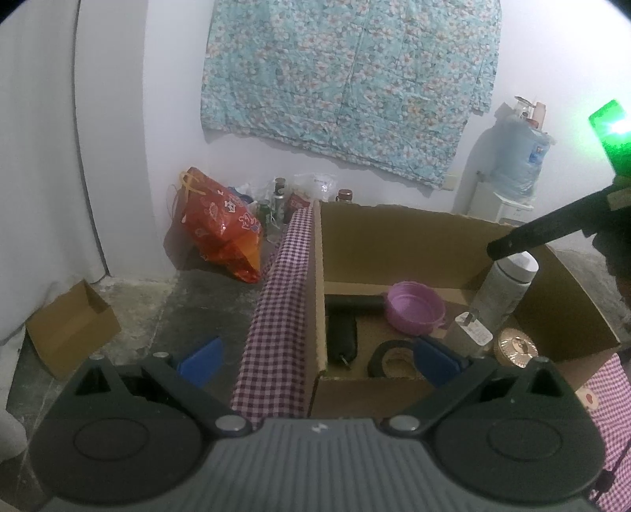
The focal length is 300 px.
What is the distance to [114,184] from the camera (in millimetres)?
725

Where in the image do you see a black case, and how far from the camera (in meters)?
(342, 339), 0.261 meters

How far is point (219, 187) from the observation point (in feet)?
3.31

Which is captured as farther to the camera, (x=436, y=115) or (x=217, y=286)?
(x=436, y=115)

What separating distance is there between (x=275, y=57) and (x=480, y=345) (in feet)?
4.26

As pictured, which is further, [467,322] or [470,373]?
[467,322]

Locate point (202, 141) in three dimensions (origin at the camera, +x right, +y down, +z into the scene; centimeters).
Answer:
(-54.3, -57.8, 119.3)

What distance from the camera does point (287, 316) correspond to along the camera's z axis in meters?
0.30

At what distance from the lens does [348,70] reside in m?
1.08

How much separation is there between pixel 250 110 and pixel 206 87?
235 millimetres

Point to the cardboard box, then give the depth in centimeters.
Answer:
[398,236], 32.6 centimeters

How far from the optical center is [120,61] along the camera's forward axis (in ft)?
1.71

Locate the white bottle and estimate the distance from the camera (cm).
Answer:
(505, 292), 25.9 cm

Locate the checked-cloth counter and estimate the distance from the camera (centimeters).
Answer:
(276, 311), 30.6 centimeters

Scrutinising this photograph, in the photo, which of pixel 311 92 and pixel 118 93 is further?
pixel 311 92

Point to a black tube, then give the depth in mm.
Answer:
(355,304), 302 mm

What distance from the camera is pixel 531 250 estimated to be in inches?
12.54

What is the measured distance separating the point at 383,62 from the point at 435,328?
49.23 inches

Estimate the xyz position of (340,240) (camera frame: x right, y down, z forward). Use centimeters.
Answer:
(2.3, -2.9, 32.8)

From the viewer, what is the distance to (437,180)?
1.42 metres

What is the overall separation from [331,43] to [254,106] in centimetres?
45.1

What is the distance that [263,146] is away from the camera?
4.206ft

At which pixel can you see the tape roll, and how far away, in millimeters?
(391,357), 254 millimeters
